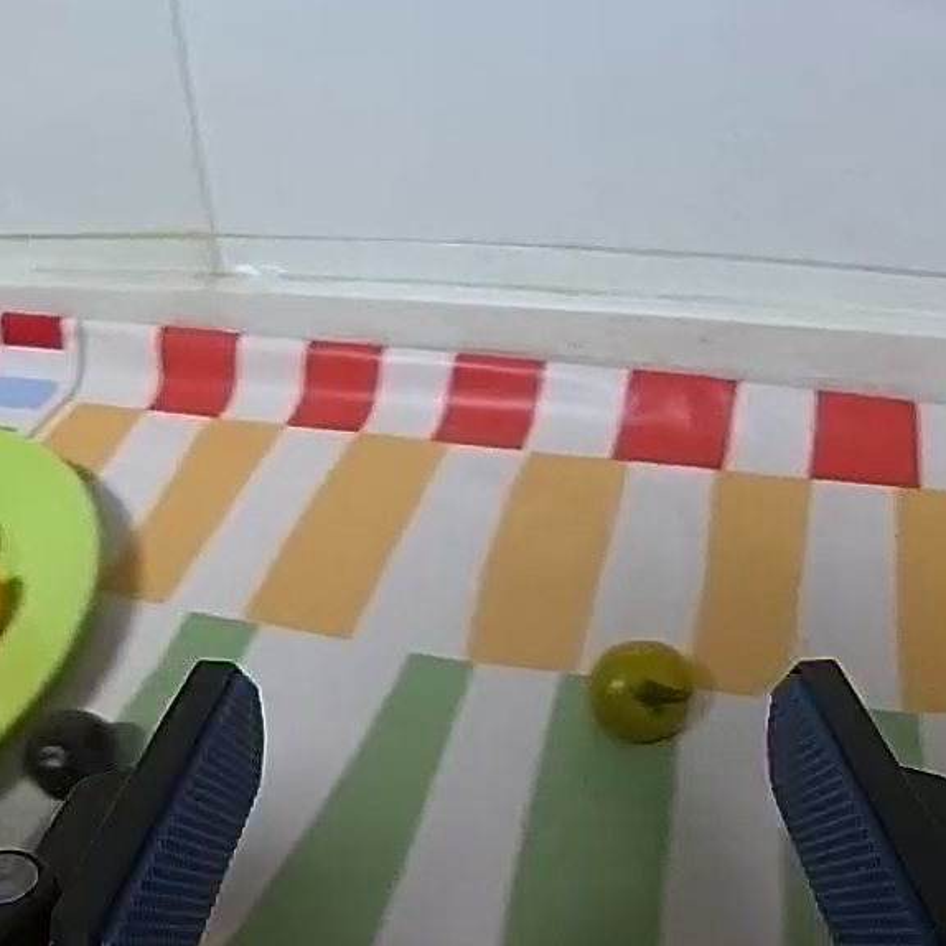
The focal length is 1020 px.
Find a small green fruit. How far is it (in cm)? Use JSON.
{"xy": [641, 691], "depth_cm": 26.5}
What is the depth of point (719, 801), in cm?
25.6
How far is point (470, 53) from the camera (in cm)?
36.4
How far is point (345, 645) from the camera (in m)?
0.311
